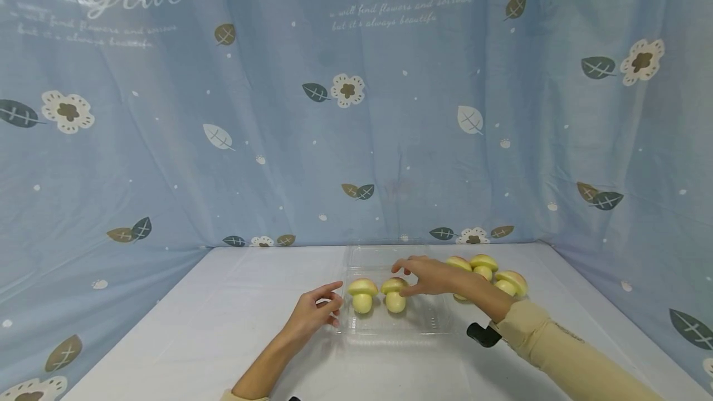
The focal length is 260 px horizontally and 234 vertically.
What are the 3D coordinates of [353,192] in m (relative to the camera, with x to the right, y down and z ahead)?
(-0.016, -0.024, 0.708)

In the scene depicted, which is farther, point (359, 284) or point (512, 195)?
point (512, 195)

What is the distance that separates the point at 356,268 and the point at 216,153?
1.575ft

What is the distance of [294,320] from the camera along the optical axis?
1.398ft

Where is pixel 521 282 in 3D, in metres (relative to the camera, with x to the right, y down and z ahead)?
(0.342, 0.193, 0.542)

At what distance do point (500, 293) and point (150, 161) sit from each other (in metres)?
0.771

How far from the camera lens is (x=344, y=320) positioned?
527 mm

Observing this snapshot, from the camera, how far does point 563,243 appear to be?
0.671 m

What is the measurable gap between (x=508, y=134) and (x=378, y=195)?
356 millimetres

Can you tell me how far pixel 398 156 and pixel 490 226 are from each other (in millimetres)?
348

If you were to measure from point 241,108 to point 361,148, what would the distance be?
0.306m

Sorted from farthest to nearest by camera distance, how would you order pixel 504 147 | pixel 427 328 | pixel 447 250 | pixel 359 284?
pixel 447 250
pixel 504 147
pixel 359 284
pixel 427 328

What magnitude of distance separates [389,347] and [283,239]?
448 mm

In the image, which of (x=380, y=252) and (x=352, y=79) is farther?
(x=380, y=252)

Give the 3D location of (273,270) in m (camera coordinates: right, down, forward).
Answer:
(-0.219, 0.199, 0.660)

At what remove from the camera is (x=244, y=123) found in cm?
63.2

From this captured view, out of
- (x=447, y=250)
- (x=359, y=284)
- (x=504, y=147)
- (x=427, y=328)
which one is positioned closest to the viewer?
(x=427, y=328)

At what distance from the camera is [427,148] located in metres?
0.644

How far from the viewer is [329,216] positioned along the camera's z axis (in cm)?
73.0

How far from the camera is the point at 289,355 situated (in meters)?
0.397

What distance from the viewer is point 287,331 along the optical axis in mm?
404

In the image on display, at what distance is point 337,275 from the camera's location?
24.16 inches
